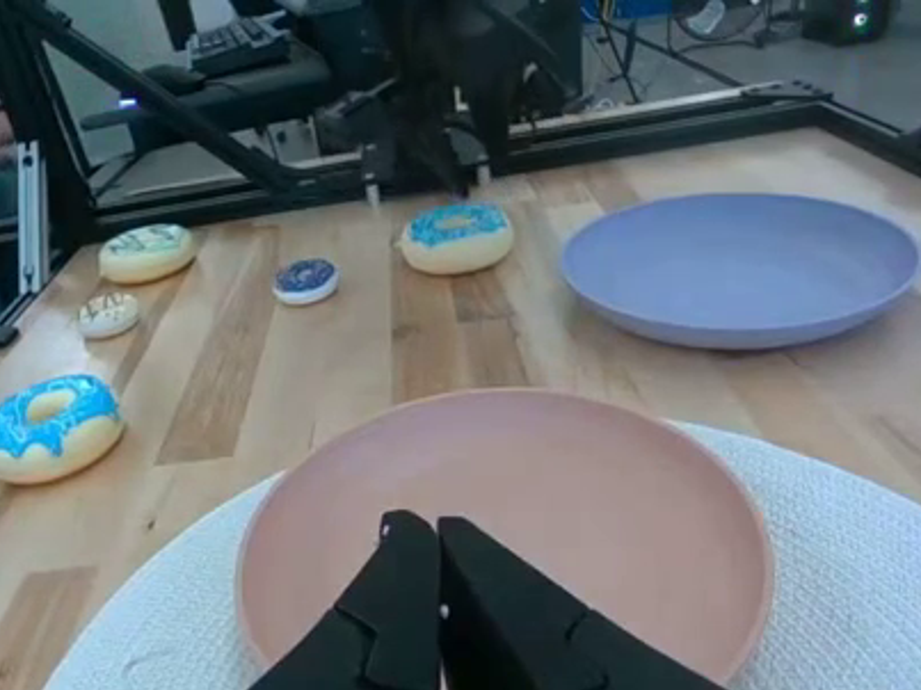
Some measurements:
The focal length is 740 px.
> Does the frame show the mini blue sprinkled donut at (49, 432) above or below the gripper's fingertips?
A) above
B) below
A) above
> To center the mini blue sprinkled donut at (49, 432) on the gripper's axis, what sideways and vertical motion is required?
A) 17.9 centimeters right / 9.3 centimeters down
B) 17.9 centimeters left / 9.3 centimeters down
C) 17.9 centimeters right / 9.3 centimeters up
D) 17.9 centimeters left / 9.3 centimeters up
B) 17.9 centimeters left / 9.3 centimeters down
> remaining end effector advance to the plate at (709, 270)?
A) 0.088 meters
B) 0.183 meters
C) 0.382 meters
C) 0.382 meters
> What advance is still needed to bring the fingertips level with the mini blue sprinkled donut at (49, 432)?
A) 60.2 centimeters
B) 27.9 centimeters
B) 27.9 centimeters
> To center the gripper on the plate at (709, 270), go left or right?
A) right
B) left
A) right
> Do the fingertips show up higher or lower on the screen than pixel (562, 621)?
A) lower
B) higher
B) higher
